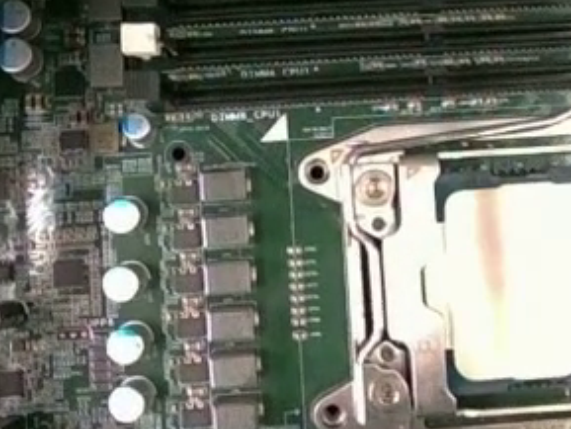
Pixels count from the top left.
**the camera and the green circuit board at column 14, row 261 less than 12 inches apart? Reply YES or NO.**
YES.

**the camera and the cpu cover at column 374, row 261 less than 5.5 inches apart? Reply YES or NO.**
NO.

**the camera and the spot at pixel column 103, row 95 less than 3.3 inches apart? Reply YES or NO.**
NO.

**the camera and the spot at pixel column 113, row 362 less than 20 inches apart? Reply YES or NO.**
YES.

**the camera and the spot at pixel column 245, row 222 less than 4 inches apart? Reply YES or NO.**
NO.

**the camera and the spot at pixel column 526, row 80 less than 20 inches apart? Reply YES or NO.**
YES.

